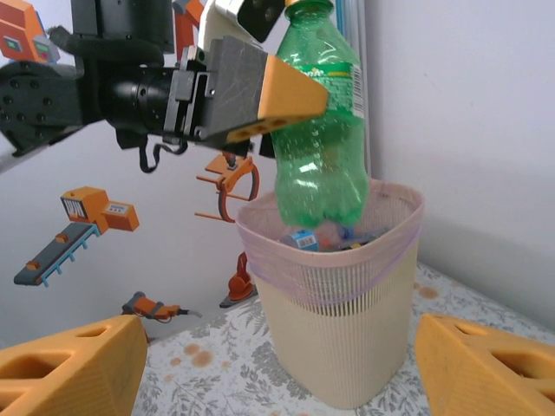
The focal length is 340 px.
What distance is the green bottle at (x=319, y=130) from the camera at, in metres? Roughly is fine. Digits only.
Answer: 0.21
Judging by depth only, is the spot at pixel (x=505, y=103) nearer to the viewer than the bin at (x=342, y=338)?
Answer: no
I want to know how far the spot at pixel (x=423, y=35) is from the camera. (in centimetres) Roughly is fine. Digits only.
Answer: 72
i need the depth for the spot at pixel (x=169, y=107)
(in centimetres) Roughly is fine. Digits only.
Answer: 22
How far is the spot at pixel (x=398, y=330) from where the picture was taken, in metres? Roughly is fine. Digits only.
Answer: 0.52
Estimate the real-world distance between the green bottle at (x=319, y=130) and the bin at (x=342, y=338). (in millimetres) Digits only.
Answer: 344
